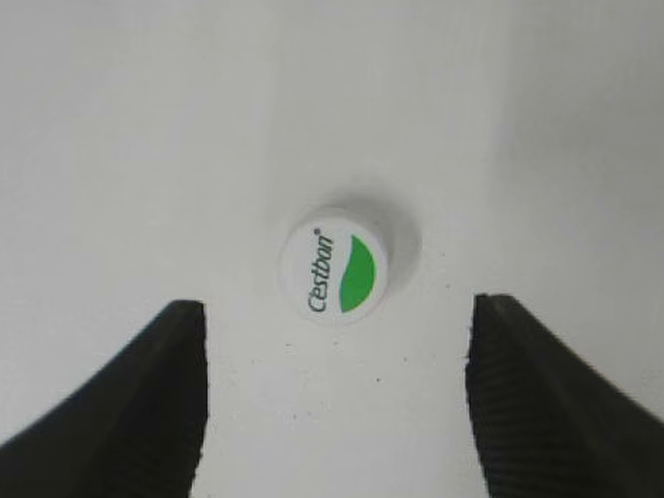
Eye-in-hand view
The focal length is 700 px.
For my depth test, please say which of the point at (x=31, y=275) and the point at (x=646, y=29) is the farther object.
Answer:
the point at (x=31, y=275)
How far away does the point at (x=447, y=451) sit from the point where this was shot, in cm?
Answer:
approx. 20.3 centimeters
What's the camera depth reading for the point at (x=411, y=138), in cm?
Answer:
approx. 18.4 centimeters
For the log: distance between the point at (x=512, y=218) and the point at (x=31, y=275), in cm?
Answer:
approx. 13.9 centimeters
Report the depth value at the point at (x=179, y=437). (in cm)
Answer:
approx. 10.5 centimeters
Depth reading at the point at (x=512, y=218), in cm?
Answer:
approx. 18.6 centimeters
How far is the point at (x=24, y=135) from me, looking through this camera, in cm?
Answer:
approx. 19.7 centimeters
